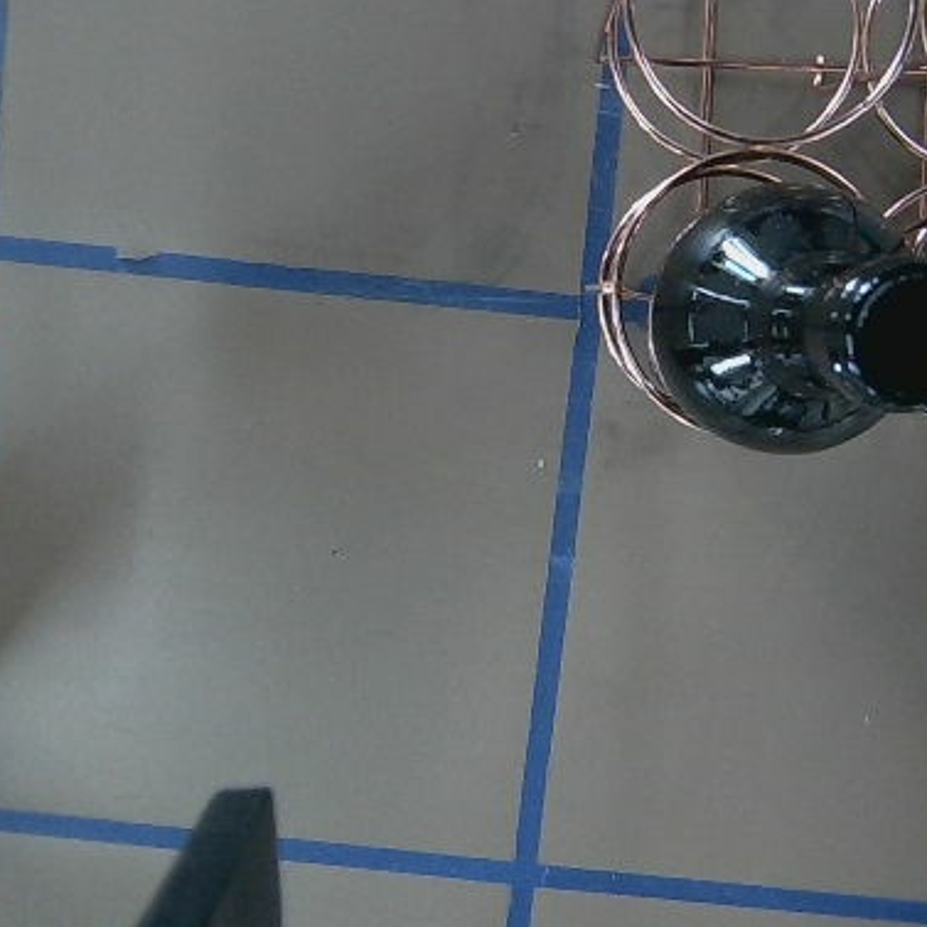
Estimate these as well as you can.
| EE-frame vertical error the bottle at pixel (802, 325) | up 64 mm |
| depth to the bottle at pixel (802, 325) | 243 mm |
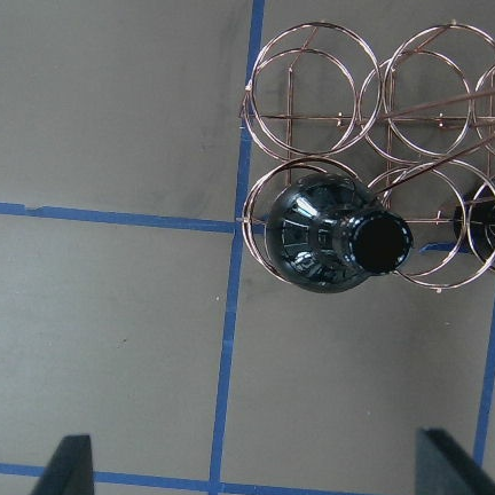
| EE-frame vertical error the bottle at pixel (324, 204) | up 70 mm |
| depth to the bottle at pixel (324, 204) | 294 mm |
